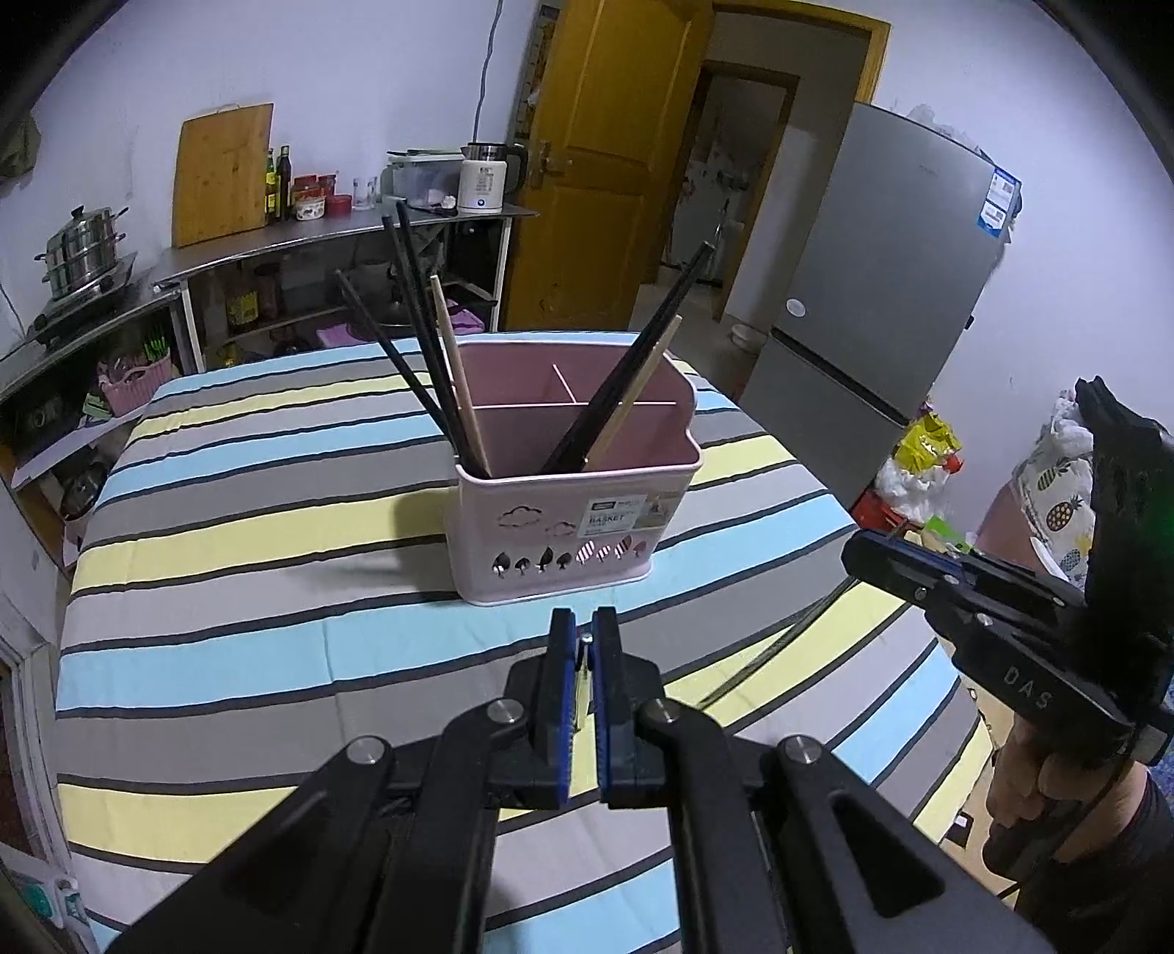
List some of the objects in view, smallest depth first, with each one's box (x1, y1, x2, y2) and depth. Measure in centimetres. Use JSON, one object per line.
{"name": "wooden chopstick", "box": [430, 274, 492, 476], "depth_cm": 23.1}
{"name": "pink plastic basket", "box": [445, 339, 701, 605], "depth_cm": 25.7}
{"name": "wooden chopstick", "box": [584, 314, 682, 470], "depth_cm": 26.7}
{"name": "gray refrigerator", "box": [740, 104, 1019, 507], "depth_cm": 73.5}
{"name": "red cup", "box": [325, 194, 352, 217], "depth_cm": 104.4}
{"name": "yellow plastic bag", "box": [894, 410, 961, 474], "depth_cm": 107.3}
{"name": "white electric kettle", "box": [457, 142, 528, 214], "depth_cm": 108.8}
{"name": "clear plastic container", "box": [380, 151, 464, 211], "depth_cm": 113.4}

